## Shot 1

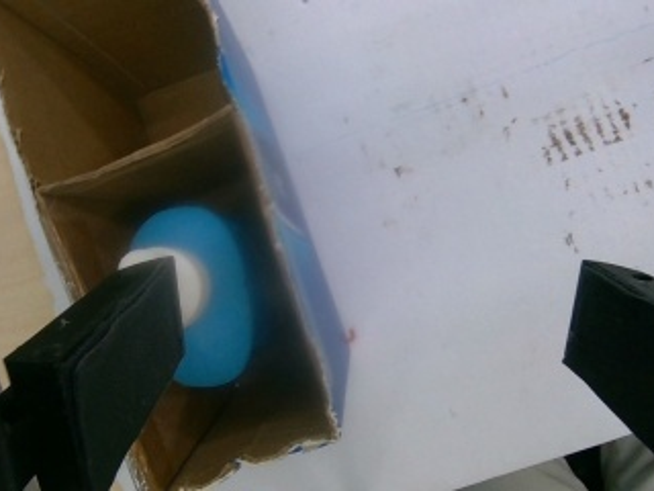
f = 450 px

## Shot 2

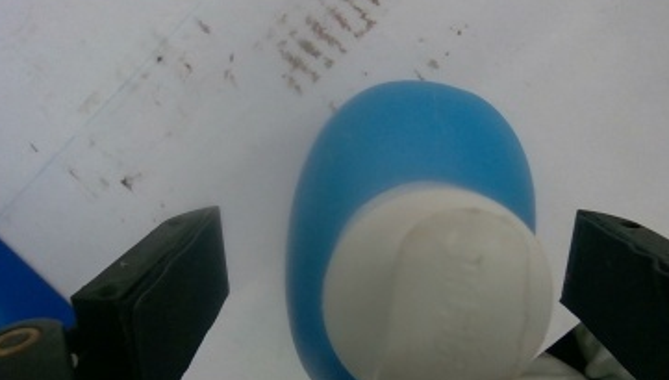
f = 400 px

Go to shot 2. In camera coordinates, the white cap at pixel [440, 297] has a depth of 1.9 in.
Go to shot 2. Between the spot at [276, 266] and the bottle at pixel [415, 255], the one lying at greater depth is the spot at [276, 266].
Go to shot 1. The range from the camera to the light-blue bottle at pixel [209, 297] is 7.0 in.
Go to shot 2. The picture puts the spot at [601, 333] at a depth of 3.3 in.
